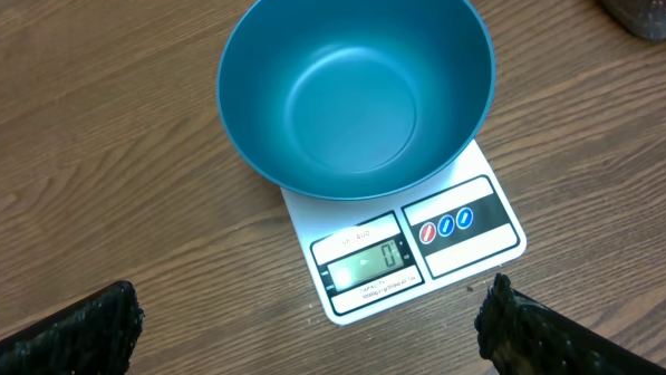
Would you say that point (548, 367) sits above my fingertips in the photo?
No.
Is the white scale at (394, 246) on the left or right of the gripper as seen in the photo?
The answer is right.
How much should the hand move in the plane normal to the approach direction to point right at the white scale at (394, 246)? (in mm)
You'd move 57 mm right and 91 mm down.
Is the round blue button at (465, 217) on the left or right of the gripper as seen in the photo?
The answer is right.
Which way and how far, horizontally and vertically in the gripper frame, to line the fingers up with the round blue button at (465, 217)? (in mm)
You'd move 109 mm right and 71 mm down.
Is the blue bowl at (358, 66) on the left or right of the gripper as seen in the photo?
The answer is right.
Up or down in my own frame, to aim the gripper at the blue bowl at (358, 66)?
You'd move up.
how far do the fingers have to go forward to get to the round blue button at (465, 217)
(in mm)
About 152 mm along the axis.
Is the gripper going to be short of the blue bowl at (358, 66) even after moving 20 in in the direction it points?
no
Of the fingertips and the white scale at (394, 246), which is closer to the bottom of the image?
The fingertips are nearer the bottom of the image than the white scale at (394, 246).
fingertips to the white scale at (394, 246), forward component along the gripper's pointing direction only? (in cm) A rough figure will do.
Roughly 14 cm ahead of the tips.
